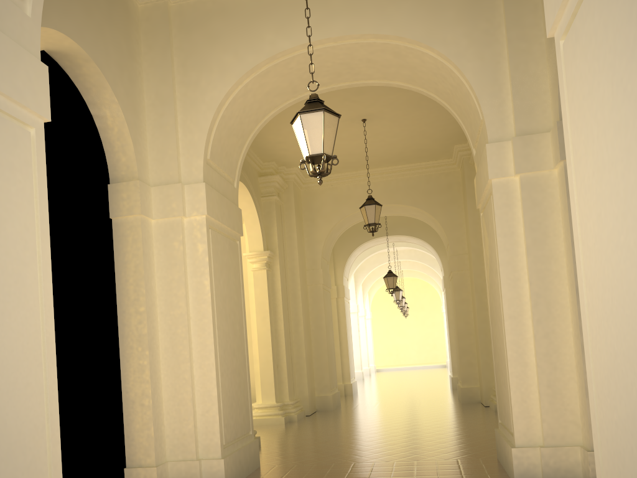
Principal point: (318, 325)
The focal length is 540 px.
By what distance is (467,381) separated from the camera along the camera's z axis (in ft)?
48.0

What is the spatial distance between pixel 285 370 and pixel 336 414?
71.8 inches

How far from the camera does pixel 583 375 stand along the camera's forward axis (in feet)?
19.2

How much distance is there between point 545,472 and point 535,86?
442cm

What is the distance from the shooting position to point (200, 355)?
7.07 meters

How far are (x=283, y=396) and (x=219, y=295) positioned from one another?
22.2 ft

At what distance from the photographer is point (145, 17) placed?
7.25 metres

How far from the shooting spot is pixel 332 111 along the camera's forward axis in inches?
202

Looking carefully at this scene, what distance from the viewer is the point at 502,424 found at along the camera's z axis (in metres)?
7.43

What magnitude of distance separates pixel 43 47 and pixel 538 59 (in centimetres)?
550

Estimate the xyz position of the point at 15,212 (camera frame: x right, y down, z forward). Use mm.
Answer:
(-2058, -769, 3697)

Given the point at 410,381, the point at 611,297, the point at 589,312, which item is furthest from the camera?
the point at 410,381

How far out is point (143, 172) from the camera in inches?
276

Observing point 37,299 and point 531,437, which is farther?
point 531,437

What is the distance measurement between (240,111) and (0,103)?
4426 mm

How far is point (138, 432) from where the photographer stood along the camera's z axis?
676cm

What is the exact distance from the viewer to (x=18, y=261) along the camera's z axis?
145 inches

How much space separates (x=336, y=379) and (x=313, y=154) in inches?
467

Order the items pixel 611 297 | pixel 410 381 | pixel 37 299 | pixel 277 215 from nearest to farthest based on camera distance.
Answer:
pixel 611 297 → pixel 37 299 → pixel 277 215 → pixel 410 381

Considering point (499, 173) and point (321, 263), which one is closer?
point (499, 173)

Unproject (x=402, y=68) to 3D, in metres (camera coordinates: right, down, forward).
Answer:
(1.16, -3.54, 7.49)

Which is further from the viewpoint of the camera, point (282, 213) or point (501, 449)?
point (282, 213)

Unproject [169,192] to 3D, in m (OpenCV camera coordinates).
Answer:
(-1.93, -1.74, 7.07)
